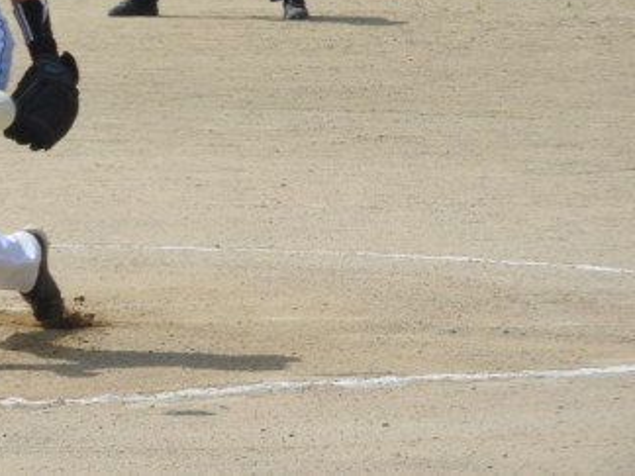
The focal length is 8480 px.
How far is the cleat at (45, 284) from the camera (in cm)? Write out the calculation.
Opposite edges: (27, 229), (54, 326)
True size ~ 26.2 cm
Size in the image = sqrt((54 - 27)**2 + (326 - 229)**2) = 101 px
Distance = focal length * true size / size in the image = 8480 * 26.2 / 101 = 2199.8 cm
